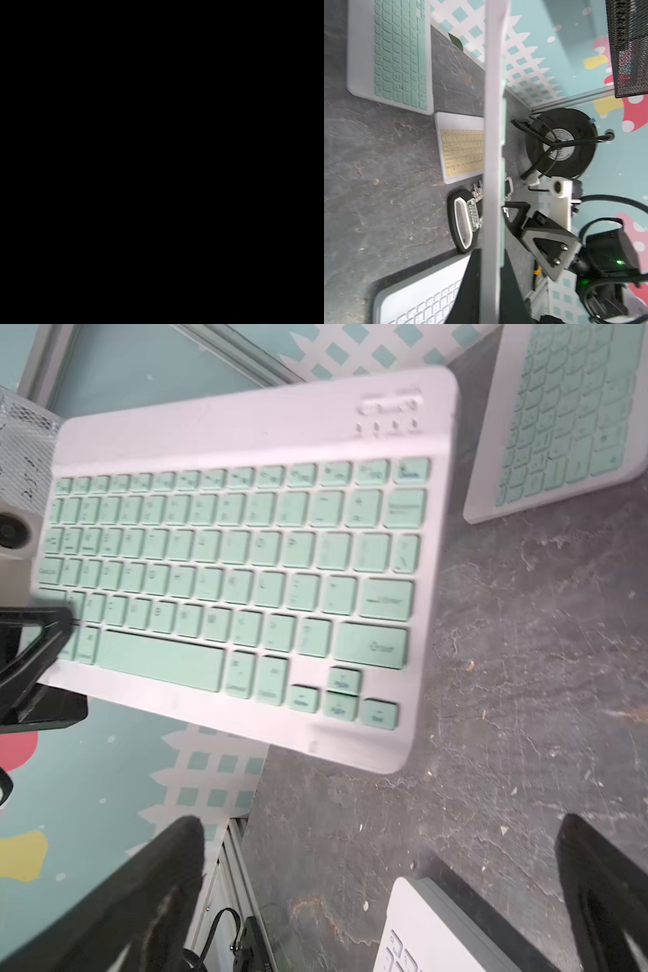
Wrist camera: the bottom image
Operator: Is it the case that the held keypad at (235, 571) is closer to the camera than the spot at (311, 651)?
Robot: No.
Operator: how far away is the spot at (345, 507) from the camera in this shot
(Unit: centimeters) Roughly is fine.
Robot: It's about 15 centimeters away.
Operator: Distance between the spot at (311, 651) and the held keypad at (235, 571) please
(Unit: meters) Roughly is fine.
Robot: Looks like 0.06 meters.
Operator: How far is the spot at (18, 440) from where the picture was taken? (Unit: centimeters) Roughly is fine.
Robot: Close to 47 centimeters.
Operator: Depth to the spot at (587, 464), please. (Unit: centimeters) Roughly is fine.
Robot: Close to 23 centimeters.
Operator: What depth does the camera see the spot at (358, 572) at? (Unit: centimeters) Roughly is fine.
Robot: I'd estimate 14 centimeters.
